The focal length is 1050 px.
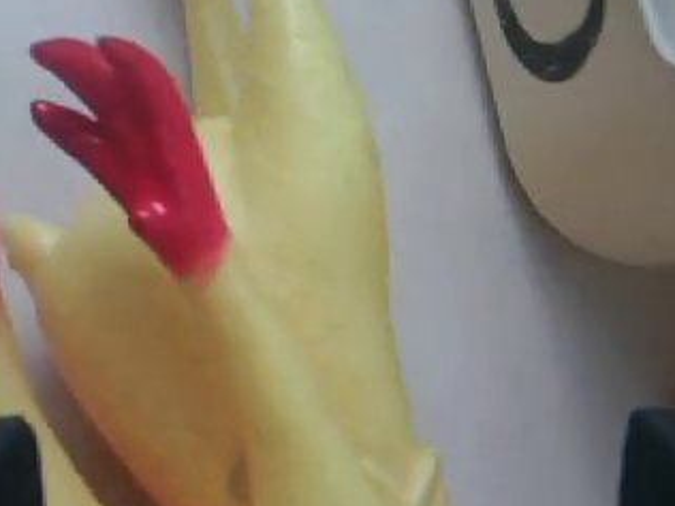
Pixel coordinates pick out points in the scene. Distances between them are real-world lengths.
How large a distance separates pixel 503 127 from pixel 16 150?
14.4 cm

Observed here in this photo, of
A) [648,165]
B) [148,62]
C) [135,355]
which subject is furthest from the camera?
[648,165]

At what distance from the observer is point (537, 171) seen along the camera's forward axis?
0.311 m

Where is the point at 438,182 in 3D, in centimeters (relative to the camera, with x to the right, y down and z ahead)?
(3.1, -2.2, 32.1)

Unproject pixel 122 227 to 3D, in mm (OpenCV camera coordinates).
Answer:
(-44, -5, 215)

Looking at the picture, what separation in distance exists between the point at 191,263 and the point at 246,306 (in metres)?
0.015

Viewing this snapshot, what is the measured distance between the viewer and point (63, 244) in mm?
224

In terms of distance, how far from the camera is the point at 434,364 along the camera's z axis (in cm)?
31.0

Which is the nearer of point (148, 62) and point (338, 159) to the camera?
point (148, 62)

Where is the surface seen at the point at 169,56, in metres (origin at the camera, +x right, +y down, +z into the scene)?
(-0.048, -0.057, 0.300)

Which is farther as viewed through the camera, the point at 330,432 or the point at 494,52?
the point at 494,52

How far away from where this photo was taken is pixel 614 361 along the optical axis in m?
0.331

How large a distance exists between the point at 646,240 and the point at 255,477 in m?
0.150

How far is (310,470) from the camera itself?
192 millimetres

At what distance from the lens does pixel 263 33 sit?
221 mm

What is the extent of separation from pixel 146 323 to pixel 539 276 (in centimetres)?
15.6

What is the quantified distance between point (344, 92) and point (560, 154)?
0.095 meters

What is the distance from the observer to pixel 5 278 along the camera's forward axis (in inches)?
10.74

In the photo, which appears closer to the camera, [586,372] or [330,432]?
[330,432]

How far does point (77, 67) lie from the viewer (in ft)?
0.582

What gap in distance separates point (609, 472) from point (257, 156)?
0.558 ft

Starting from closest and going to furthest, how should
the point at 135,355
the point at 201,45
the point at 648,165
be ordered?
the point at 135,355 < the point at 648,165 < the point at 201,45

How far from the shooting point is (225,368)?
0.636 feet
